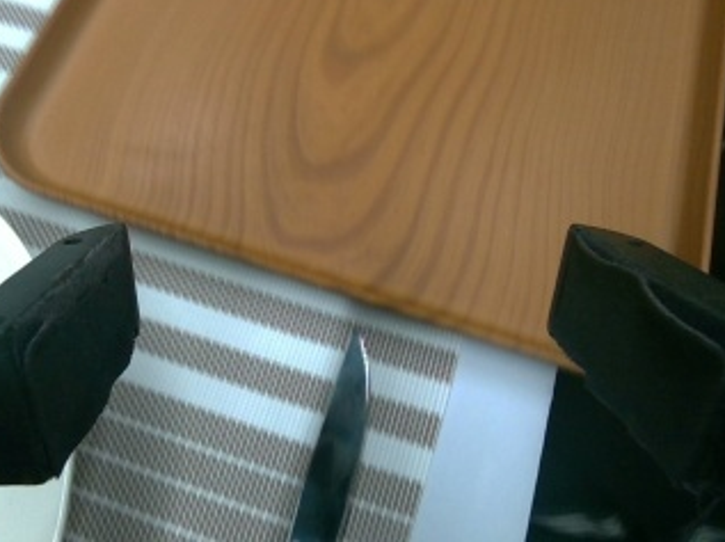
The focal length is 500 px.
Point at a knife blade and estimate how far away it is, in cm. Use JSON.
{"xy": [337, 444], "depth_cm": 16.3}
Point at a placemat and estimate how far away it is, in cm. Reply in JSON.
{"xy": [202, 380], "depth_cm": 17.1}
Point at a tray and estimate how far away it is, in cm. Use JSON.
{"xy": [373, 140], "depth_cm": 19.7}
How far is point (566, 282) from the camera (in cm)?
8.9
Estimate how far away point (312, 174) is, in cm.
19.2
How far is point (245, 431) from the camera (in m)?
0.166
